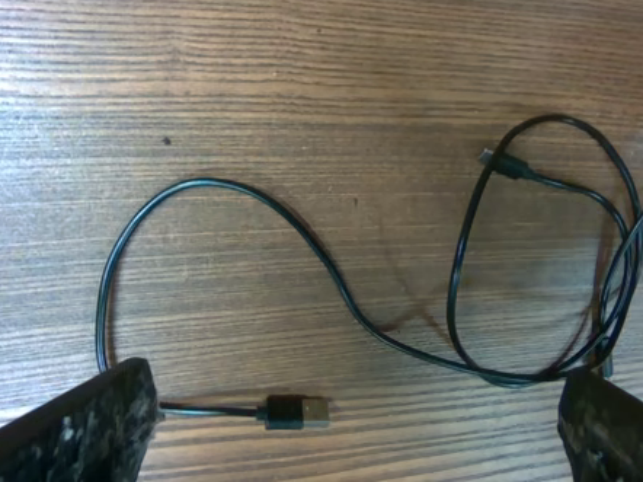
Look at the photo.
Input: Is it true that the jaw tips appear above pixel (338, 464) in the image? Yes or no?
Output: Yes.
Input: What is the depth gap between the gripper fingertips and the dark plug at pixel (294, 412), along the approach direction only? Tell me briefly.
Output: It's 7.9 centimeters.
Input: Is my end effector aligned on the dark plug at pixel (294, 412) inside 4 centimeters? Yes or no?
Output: No
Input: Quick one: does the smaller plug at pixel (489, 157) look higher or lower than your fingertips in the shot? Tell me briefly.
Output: In the shot, the smaller plug at pixel (489, 157) appears higher than the fingertips.
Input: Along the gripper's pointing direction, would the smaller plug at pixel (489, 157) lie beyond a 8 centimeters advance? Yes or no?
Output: Yes
